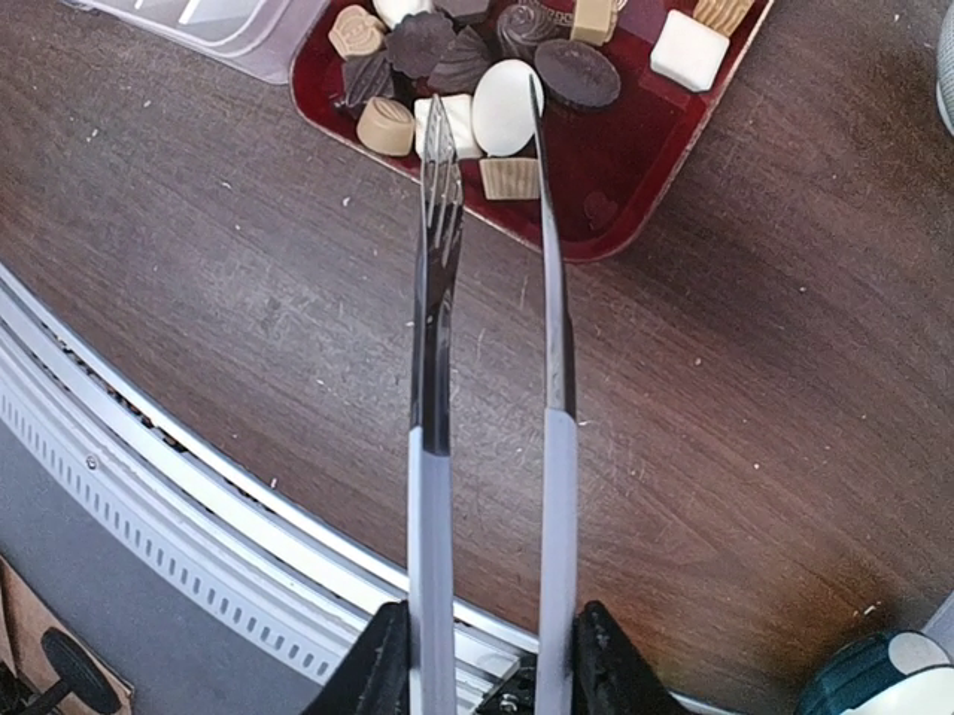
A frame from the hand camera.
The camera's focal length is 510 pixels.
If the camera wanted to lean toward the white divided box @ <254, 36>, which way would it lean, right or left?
Left.
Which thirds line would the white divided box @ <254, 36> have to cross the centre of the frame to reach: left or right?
Right.
